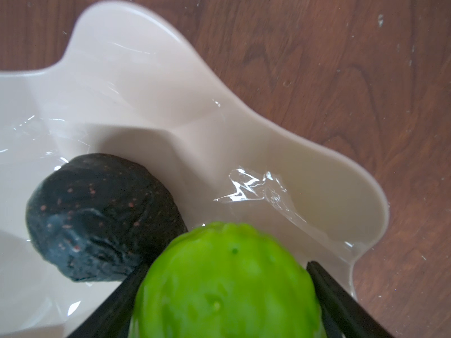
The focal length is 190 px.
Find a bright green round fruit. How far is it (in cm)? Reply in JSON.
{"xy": [225, 292], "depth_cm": 6.2}
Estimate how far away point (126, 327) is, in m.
0.063
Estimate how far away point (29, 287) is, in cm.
13.5
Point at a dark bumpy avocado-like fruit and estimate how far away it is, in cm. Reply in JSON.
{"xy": [99, 216], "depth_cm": 8.1}
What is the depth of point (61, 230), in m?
0.078
